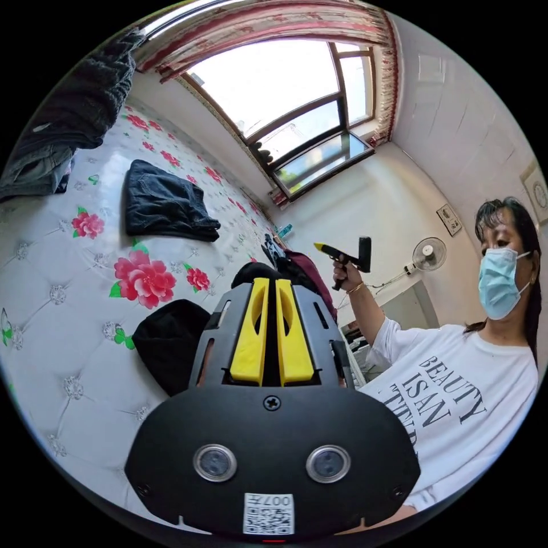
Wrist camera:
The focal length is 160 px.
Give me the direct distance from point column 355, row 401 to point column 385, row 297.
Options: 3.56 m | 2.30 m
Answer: 2.30 m
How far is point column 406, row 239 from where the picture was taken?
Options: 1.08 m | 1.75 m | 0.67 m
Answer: 1.75 m
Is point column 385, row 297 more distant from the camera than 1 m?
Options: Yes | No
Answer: Yes
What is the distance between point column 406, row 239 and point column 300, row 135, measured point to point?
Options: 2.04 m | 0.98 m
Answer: 2.04 m
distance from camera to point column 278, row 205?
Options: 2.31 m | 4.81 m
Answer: 2.31 m
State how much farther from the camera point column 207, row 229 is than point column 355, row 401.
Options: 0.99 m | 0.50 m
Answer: 0.50 m
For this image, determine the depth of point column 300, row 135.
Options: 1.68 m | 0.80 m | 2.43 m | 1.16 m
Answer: 1.68 m
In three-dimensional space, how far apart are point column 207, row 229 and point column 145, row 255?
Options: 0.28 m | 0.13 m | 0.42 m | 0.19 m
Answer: 0.28 m
